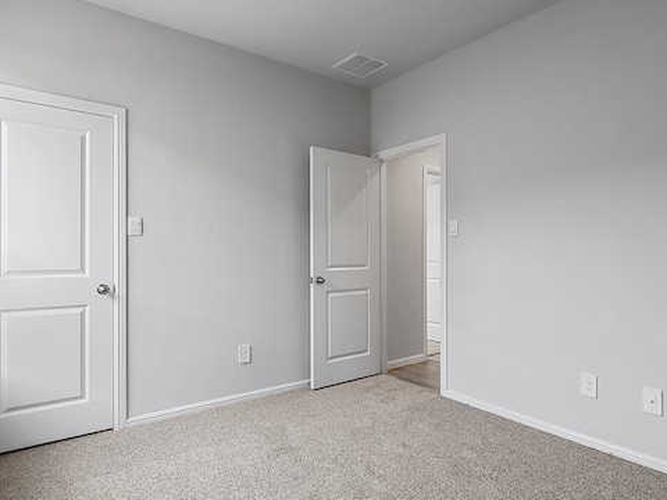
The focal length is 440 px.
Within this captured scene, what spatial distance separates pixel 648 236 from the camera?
2.24 m

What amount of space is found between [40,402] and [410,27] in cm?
322

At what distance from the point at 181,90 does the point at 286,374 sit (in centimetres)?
224

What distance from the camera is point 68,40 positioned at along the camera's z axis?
2599mm

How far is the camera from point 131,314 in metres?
2.80

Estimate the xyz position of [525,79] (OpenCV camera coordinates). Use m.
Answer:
(1.25, -1.10, 2.80)

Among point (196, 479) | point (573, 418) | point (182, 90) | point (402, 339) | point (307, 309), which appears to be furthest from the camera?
point (402, 339)

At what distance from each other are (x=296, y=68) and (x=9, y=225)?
7.54 feet

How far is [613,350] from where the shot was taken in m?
2.38

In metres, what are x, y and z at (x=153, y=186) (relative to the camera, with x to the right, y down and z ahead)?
(-1.18, -0.41, 2.88)

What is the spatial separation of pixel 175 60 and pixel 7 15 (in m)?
0.90

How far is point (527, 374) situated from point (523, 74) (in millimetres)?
1951

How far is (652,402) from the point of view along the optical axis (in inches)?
87.4

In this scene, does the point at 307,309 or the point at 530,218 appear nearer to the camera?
the point at 530,218

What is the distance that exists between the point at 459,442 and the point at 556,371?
753 mm

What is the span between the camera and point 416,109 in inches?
141

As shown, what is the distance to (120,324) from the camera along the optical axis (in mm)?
2736

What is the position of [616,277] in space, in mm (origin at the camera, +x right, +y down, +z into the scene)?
(1557, 150, 2369)

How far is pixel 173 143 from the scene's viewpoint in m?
2.96

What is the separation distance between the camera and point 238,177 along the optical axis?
3245 millimetres

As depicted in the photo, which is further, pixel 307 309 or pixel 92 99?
pixel 307 309

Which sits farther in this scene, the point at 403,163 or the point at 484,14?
the point at 403,163

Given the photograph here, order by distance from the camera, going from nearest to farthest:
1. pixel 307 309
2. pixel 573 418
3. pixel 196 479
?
pixel 196 479 < pixel 573 418 < pixel 307 309
